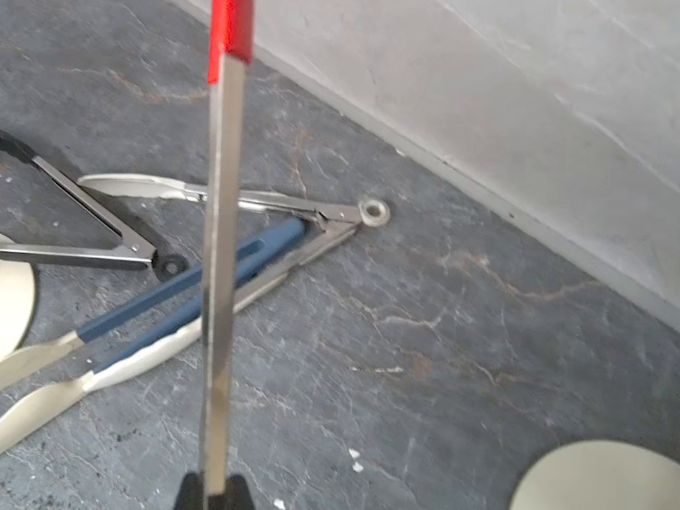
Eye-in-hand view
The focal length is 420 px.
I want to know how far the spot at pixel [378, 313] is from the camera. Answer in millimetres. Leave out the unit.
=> 320
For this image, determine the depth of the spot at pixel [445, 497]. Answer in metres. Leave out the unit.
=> 0.274
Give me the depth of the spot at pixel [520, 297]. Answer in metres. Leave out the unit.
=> 0.345
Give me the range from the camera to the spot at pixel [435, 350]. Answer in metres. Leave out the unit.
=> 0.315
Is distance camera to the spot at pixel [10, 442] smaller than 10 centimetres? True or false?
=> false
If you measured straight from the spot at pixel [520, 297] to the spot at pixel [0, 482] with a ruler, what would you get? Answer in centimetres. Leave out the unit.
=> 36.8
